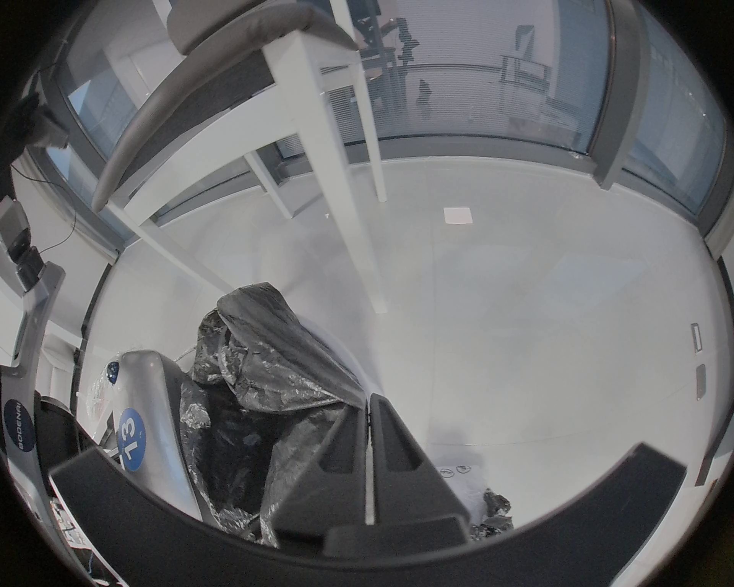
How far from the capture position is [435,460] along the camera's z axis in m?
0.269

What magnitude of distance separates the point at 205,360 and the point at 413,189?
2.202 feet

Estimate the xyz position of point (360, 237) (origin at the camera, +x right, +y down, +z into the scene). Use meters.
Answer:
(-0.007, -0.062, 0.217)

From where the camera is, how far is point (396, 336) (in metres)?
0.391

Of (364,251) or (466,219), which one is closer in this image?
(364,251)

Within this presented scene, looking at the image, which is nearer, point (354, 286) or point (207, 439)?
point (207, 439)

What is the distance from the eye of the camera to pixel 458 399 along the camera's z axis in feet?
1.014

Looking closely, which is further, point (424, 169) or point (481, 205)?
point (424, 169)

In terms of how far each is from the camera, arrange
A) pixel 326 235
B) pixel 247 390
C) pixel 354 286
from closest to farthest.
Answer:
pixel 247 390
pixel 354 286
pixel 326 235

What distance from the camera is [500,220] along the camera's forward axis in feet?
1.528

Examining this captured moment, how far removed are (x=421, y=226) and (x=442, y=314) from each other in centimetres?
25.4

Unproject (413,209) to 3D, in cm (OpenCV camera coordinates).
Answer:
(13.8, -24.4, 54.7)

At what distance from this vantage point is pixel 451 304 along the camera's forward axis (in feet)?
1.293

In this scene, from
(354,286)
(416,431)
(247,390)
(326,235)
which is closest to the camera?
(247,390)

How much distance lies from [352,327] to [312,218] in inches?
16.21

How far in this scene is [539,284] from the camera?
14.27 inches

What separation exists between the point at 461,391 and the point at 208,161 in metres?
0.472

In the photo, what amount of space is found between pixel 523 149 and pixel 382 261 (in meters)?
0.746

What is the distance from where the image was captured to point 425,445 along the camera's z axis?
0.289 m

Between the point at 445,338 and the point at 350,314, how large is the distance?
20.7 centimetres

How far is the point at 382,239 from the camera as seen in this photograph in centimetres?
51.8

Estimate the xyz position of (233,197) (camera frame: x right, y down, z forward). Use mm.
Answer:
(-740, -535, 906)

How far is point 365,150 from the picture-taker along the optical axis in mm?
697
